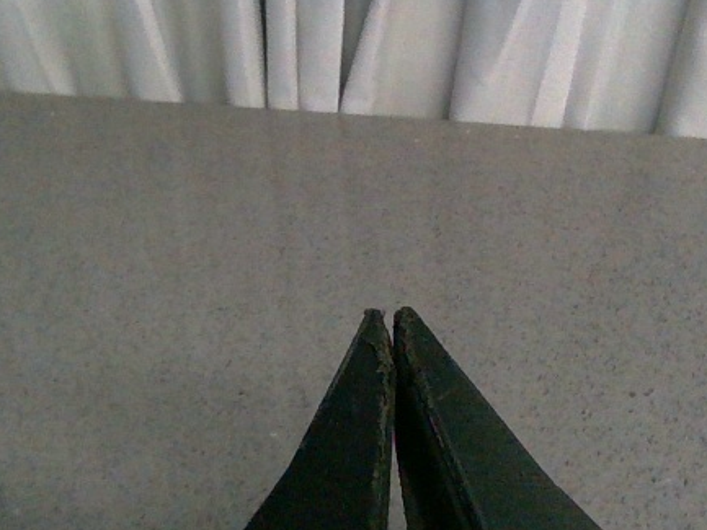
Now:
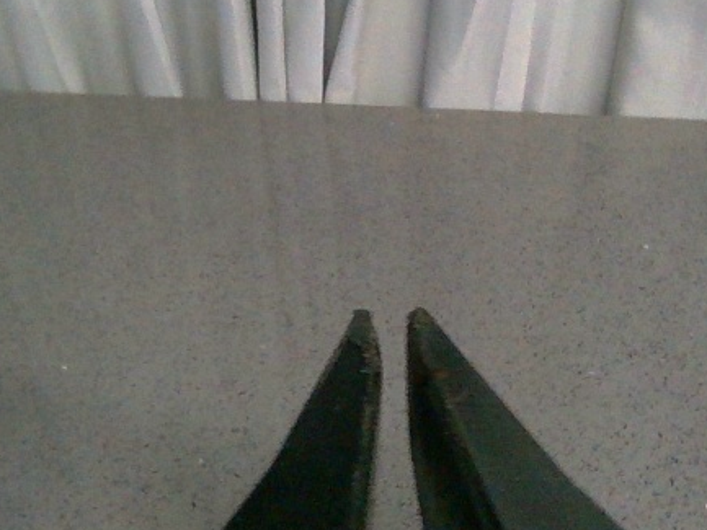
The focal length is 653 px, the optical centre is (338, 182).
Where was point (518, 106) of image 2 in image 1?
[558, 122]
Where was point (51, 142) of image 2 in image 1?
[34, 157]
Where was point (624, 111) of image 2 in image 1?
[679, 130]
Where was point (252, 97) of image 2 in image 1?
[259, 104]
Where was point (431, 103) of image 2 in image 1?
[461, 116]
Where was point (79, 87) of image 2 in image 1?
[66, 88]
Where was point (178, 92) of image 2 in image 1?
[177, 96]
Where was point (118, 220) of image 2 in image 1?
[107, 259]
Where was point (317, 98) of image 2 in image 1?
[332, 107]
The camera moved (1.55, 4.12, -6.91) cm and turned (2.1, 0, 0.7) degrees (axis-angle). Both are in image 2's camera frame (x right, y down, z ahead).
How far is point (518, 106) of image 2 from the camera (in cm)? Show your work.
Match in image 1: (558, 122)
Lens distortion: small
Without the rotation = (558, 122) rotated by (-2.1, 0, -0.7) degrees = (557, 143)
Shift in x = 557 − 518 = 39 px
Pixels from centre = 557 − 338 = 219 px
Depth = (focal length × move right − pixels from centre × move ahead) ÷ shift = (653 × 1.55 − 219 × (-6.91)) ÷ 39 = (1012.15 − (-1513.29)) ÷ 39 = 2525.44 ÷ 39 = 64.8 cm
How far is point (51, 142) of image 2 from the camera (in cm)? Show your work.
Match in image 1: (34, 157)
Lens distortion: small
Without the rotation = (34, 157) rotated by (-2.1, 0, -0.7) degrees = (34, 185)
Shift in y = 185 − 142 = 43 px
Pixels from centre = 185 − 182 = 3 px
Depth = (focal length × move down − pixels from centre × move ahead) ÷ shift = (653 × 4.12 − 3 × (-6.91)) ÷ 43 = (2690.36 − (-20.73)) ÷ 43 = 2711.09 ÷ 43 = 63.0 cm
